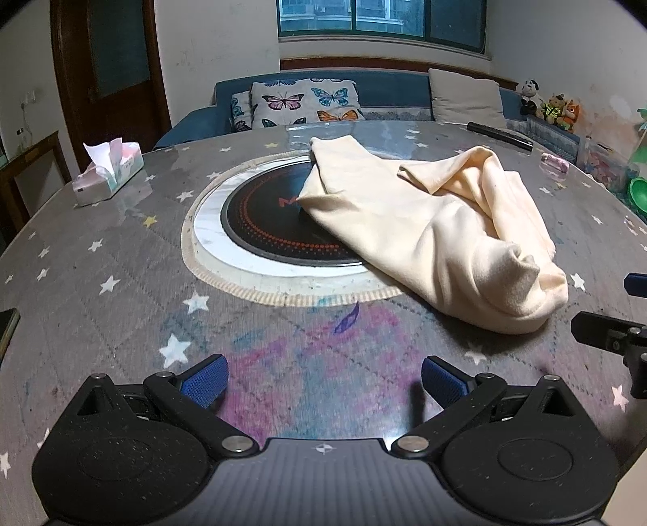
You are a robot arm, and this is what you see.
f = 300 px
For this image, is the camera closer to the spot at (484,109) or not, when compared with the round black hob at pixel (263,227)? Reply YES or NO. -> NO
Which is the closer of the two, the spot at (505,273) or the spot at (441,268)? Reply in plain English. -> Looks like the spot at (505,273).
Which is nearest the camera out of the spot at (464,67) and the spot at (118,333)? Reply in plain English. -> The spot at (118,333) is the nearer one.
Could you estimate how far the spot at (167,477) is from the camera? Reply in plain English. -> 4.3 centimeters, roughly.
